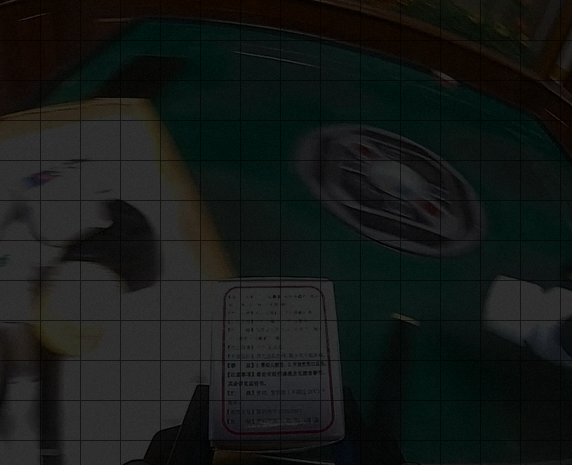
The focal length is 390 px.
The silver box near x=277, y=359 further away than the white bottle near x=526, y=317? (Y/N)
N
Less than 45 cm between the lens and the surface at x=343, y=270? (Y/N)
Y
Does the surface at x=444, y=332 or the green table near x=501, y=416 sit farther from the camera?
The farther one is the surface at x=444, y=332.
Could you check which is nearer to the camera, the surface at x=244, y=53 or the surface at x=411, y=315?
Pretty sure it's the surface at x=411, y=315.
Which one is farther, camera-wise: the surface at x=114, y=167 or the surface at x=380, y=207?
Farther: the surface at x=380, y=207
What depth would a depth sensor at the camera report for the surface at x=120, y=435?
It's about 15.6 cm away.
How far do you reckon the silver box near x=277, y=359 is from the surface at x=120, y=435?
It comes to 11.8 cm.
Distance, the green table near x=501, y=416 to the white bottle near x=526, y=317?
approx 10.3 cm
